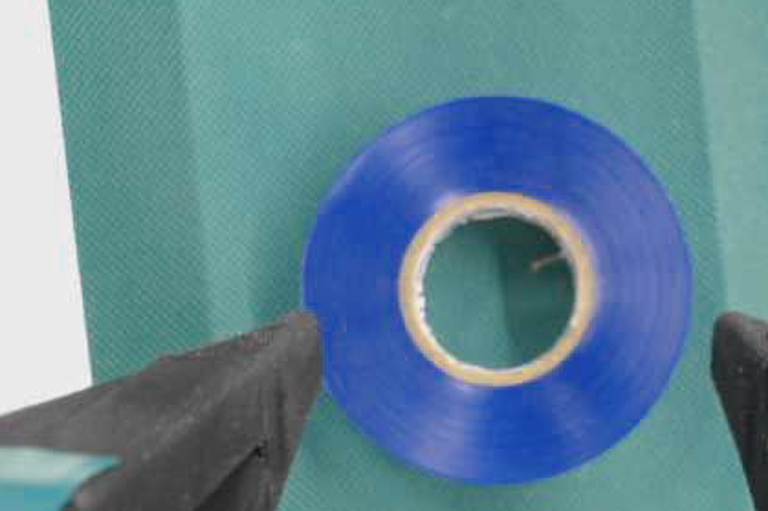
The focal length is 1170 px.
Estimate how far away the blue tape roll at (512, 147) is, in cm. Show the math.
Physical size: about 7.3 cm
Edges: (497, 97), (497, 482)
Size in the image = 482 - 97 = 385 px
Depth = focal length * physical size / size in the image = 1170 * 7.3 / 385 = 22.2 cm
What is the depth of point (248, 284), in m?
0.241
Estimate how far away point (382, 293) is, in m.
0.223
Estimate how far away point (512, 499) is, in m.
0.238
